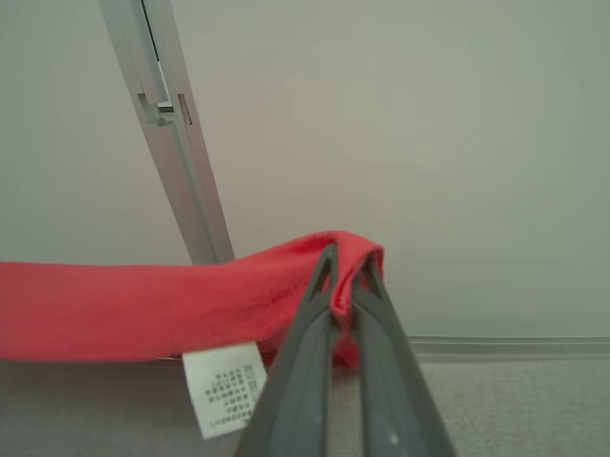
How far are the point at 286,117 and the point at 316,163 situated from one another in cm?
6.5

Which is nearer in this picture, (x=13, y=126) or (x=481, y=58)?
(x=481, y=58)

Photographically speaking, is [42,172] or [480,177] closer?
[480,177]

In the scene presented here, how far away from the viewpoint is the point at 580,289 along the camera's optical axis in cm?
44.6

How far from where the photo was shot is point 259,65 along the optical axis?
346 millimetres

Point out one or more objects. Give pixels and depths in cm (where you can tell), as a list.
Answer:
- garment (86, 311)
- silver metal post (171, 140): 40.6 cm
- low rail (562, 343)
- white care label (226, 388)

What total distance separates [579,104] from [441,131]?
15.5 cm

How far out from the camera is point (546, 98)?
0.322m

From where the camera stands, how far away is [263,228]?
45.9 cm

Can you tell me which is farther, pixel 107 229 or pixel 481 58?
pixel 107 229

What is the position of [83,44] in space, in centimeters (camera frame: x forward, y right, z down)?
(35.9, -24.7, -20.5)

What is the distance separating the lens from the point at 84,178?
17.82 inches

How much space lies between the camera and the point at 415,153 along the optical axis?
37.3cm

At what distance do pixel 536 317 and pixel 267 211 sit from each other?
46.9cm

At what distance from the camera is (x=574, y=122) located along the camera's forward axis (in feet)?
1.082

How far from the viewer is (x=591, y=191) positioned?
0.368 meters

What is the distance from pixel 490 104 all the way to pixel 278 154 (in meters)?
0.254

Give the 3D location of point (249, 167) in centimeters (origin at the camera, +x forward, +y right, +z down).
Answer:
(41.2, -7.1, -7.9)
